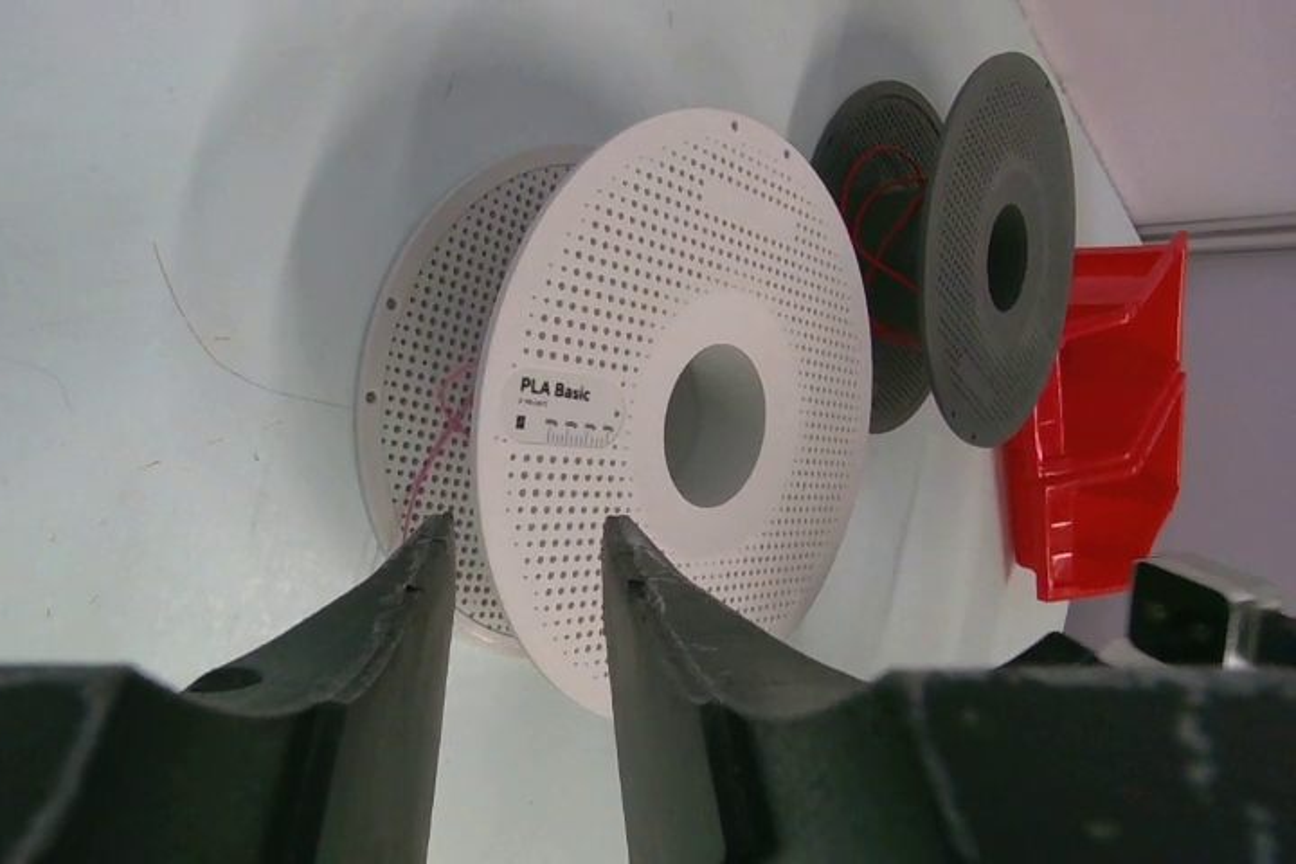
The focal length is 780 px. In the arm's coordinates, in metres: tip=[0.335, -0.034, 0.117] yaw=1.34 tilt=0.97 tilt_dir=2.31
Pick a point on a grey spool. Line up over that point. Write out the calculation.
Grey spool: pixel (996, 278)
Where the gripper would land: (303, 465)
Offset right in the picture ≈ 0.366 m
Offset up in the picture ≈ 0.069 m
Picture right, in the arm's axes = (cos(yaw), sin(yaw)) = (cos(1.34), sin(1.34)) = (0.229, 0.973)
Picture up, in the arm's axes = (-sin(yaw), cos(yaw)) = (-0.973, 0.229)
Move = offset right × picture right + offset up × picture up = 0.366 × (0.229, 0.973) + 0.069 × (-0.973, 0.229) = (0.017, 0.372) m
Goal = tip + move = (0.335, -0.034) + (0.017, 0.372) = (0.352, 0.338) m
Distance to move = √(0.017² + 0.372²) = 0.372 m
Lined up to begin with (within 0.02 m)? 0.372 ≥ 0.02, so no
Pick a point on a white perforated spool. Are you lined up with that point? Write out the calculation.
White perforated spool: pixel (688, 256)
Where the gripper would land: (303, 465)
Offset right in the picture ≈ 0.095 m
Offset up in the picture ≈ 0.061 m
Picture right, in the arm's axes = (cos(yaw), sin(yaw)) = (cos(1.34), sin(1.34)) = (0.229, 0.973)
Picture up, in the arm's axes = (-sin(yaw), cos(yaw)) = (-0.973, 0.229)
Move = offset right × picture right + offset up × picture up = 0.095 × (0.229, 0.973) + 0.061 × (-0.973, 0.229) = (-0.038, 0.106) m
Goal = tip + move = (0.335, -0.034) + (-0.038, 0.106) = (0.297, 0.072) m
Distance to move = √((-0.038)² + 0.106²) = 0.113 m
Lined up (within 0.02 m)? 0.113 ≥ 0.02, so no
